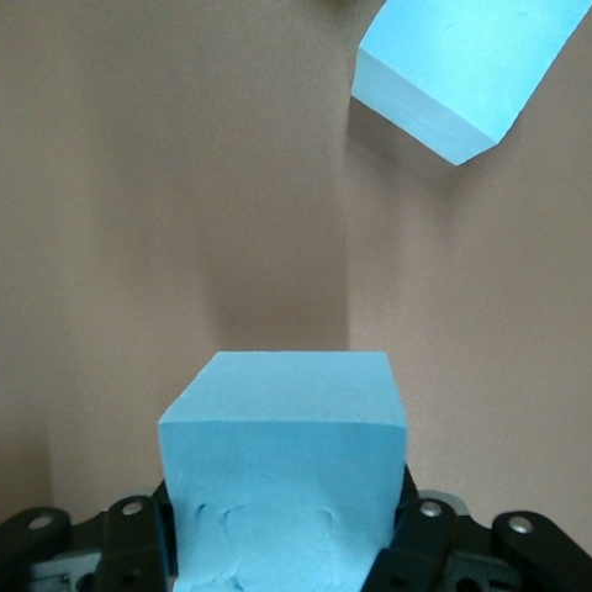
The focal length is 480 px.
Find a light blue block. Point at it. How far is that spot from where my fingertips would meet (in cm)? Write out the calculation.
Where the fingertips would meet: pixel (294, 482), depth ≈ 16.4 cm
Light blue block: pixel (284, 443), depth ≈ 11.4 cm
Ahead = object depth − fingertip depth = 11.4 − 16.4 = -5.0 cm
Right of the fingertips ≈ 0.1 cm
Down from the fingertips ≈ -2.8 cm
Total distance = √(ahead² + right² + down²) = √((-5.0)² + 0.1² + (-2.8)²) = 5.7 cm
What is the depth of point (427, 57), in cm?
16.6
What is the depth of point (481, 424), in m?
0.246
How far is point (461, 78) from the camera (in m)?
0.167
